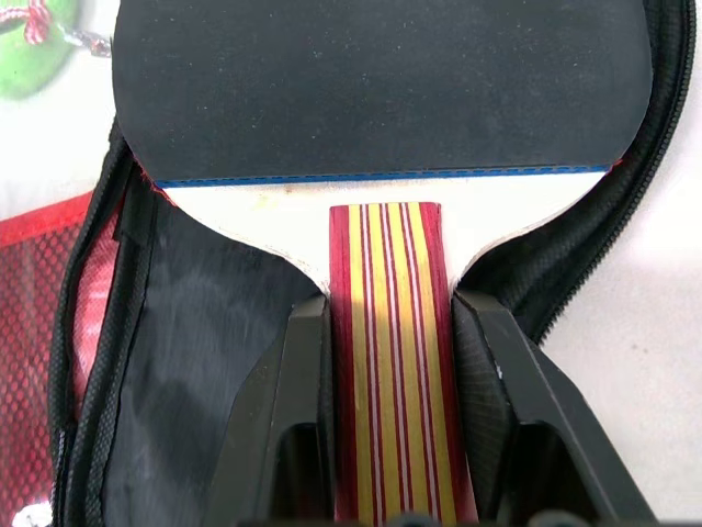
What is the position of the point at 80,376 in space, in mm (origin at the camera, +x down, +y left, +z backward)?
(38, 89, -143)

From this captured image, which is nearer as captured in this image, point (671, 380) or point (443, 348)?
point (443, 348)

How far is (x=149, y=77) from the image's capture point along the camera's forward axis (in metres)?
0.119

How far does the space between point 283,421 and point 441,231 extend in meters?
0.056

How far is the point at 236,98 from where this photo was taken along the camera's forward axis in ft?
0.382

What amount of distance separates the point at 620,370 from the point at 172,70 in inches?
5.84

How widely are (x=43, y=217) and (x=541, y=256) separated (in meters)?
0.193

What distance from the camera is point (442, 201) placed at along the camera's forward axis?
0.101 metres

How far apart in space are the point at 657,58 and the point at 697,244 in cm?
5.7

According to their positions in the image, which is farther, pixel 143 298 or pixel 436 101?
pixel 143 298

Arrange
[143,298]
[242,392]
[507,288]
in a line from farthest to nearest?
1. [143,298]
2. [507,288]
3. [242,392]

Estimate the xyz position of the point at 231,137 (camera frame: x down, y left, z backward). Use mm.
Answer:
(-33, 30, -113)

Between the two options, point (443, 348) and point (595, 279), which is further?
point (595, 279)

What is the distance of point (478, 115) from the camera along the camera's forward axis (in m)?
0.107

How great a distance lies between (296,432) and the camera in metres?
0.060

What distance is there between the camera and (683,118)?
0.128 metres

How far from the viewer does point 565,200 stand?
0.103m

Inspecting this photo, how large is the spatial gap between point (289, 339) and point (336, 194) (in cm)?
4.4

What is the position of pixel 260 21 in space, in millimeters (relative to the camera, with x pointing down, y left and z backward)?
(-69, 24, -123)

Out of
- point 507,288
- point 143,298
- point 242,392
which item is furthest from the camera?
point 143,298

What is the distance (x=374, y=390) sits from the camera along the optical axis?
79 mm

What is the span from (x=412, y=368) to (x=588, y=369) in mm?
66

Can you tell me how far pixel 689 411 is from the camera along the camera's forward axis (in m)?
0.109
